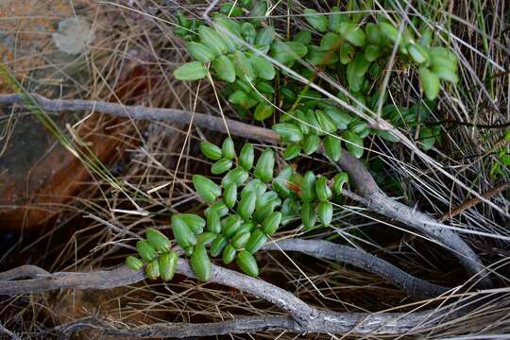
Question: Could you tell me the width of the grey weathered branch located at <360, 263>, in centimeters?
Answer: 1.1 cm.

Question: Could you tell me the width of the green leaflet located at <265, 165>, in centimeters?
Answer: 1.0 cm.

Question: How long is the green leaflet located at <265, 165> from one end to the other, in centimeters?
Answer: 1.8 cm.

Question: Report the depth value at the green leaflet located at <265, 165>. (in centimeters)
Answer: 44.4 cm.

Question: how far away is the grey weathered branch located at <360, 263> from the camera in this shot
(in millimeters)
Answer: 495 mm.

